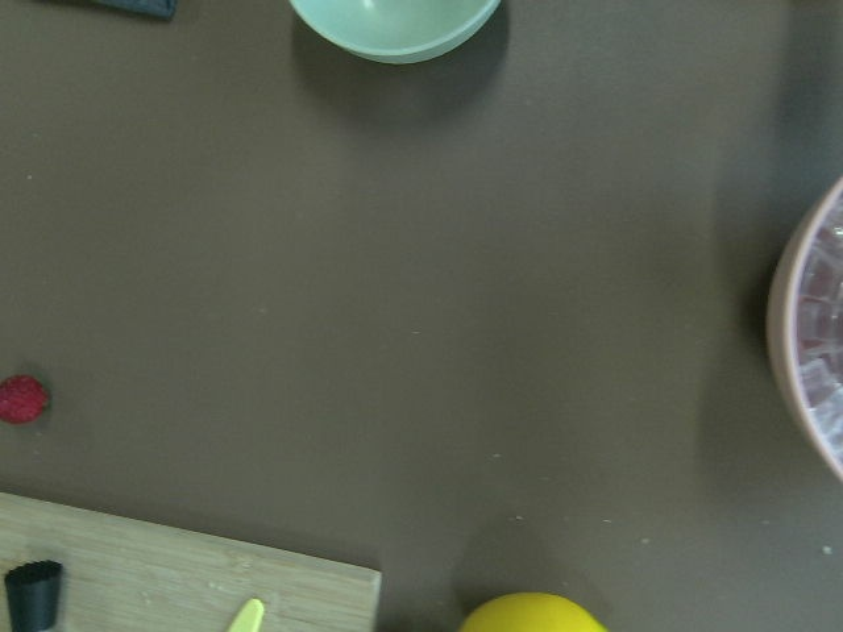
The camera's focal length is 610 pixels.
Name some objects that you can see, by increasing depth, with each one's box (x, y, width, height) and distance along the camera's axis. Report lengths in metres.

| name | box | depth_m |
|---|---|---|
| pink bowl | [767, 178, 76, 303] | 0.322 |
| black plastic part | [5, 561, 58, 71] | 0.375 |
| red raspberry | [0, 375, 49, 49] | 0.396 |
| wooden cutting board | [0, 494, 381, 138] | 0.401 |

